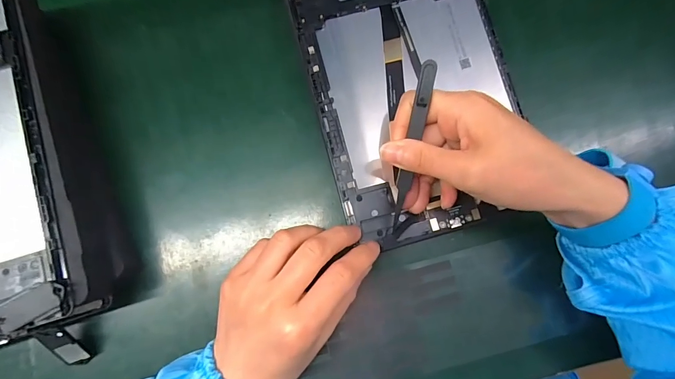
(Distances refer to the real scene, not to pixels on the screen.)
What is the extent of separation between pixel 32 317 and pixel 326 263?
18.5 centimetres

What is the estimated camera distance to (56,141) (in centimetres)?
24.7

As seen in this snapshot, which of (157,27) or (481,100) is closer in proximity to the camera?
(481,100)

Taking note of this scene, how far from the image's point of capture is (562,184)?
19.6cm

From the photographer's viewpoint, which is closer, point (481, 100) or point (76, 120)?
point (481, 100)

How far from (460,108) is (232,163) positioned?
18.5 cm

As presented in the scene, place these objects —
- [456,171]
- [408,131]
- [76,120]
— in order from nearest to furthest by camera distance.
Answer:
[456,171] → [408,131] → [76,120]

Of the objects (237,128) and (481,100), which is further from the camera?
(237,128)

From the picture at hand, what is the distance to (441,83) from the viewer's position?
27.2cm

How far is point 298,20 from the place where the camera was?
10.96 inches

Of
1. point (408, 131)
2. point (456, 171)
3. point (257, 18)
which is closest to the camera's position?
point (456, 171)

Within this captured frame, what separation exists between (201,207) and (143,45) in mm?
154

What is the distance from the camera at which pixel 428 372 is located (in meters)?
0.289

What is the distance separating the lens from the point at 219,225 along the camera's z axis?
287 mm

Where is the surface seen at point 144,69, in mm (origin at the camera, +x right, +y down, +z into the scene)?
(-166, -103, 302)

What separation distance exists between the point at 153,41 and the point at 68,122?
4.01 inches

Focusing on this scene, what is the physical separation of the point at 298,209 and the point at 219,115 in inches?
4.14

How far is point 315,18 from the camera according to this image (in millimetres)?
279

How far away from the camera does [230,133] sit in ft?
0.970

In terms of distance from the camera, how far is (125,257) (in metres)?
0.269

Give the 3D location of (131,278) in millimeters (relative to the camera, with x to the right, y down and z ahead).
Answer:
(-157, 68, 270)

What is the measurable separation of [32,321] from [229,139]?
0.175 metres

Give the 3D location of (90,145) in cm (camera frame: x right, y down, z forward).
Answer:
(-19.4, -3.4, 27.7)
